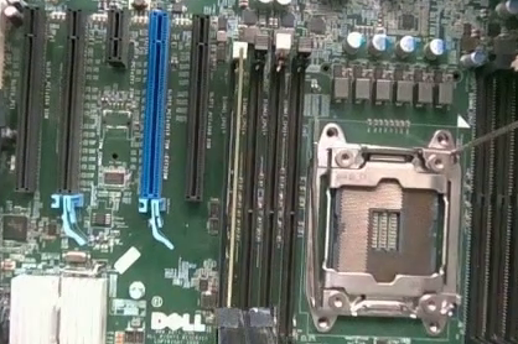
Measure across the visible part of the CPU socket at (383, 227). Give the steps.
Physical size ~ 8.3 cm
Opposite edges: (381, 315), (386, 147)
Apparent size = sqrt((386 - 381)**2 + (315 - 147)**2) = 168 px
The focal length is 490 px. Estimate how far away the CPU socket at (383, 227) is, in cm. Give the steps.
Distance = focal length * physical size / apparent size = 490 * 8.3 / 168 = 24.2 cm
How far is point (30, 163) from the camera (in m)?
0.237
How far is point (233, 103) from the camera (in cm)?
24.4
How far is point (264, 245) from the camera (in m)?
0.241
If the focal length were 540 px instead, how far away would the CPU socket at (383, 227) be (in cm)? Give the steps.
Distance = focal length * physical size / apparent size = 540 * 8.3 / 168 = 26.7 cm
